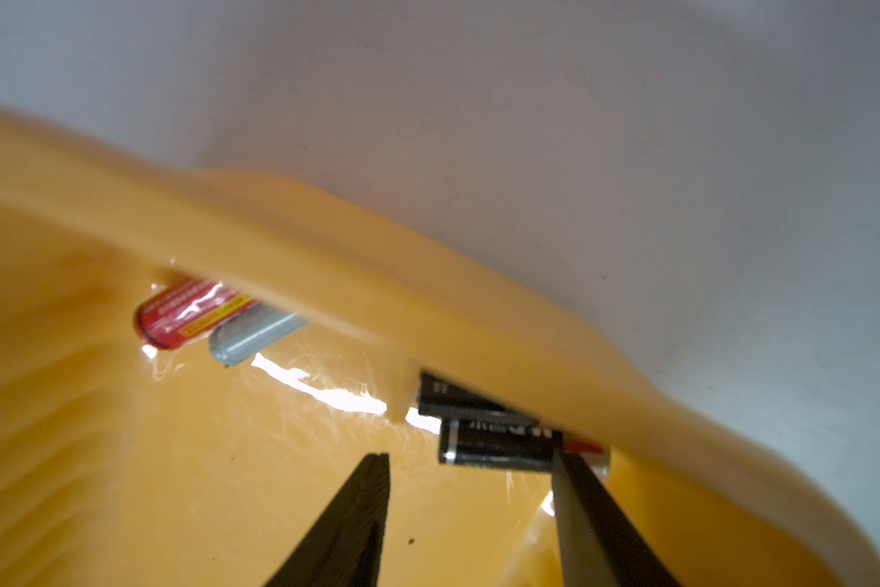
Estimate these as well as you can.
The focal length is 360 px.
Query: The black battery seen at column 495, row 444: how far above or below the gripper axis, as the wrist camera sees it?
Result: up 0.008 meters
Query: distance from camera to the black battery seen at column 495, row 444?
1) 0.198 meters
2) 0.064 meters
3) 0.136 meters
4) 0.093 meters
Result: 4
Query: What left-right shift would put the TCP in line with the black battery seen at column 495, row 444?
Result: right 0.007 meters
